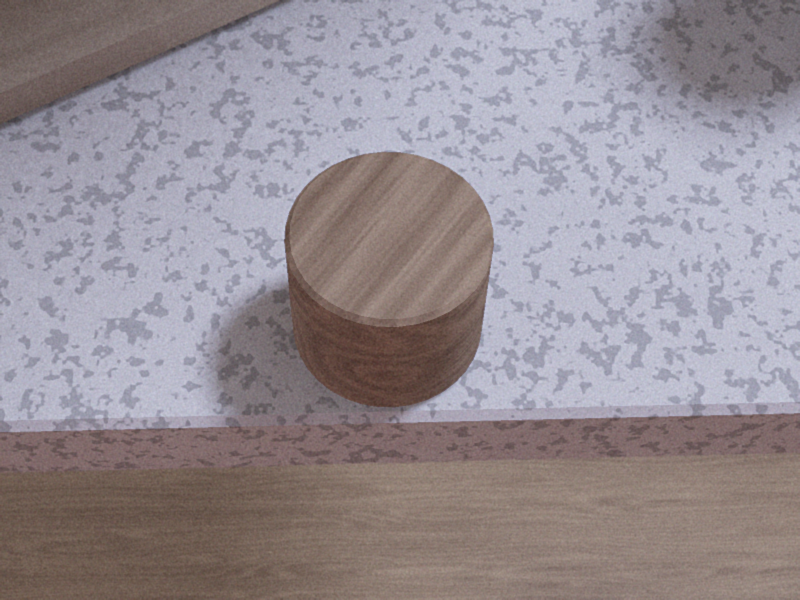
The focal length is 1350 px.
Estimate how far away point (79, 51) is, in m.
0.35
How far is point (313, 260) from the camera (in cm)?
28.8
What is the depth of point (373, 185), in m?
0.30
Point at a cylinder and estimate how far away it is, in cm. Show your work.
Position in the image: (388, 277)
Edges: (389, 152), (389, 406)
Span in pixels = 406 - 152 = 254 px
Physical span ≈ 5.8 cm
Depth = focal length * physical span / span in pixels = 1350 * 5.8 / 254 = 30.8 cm
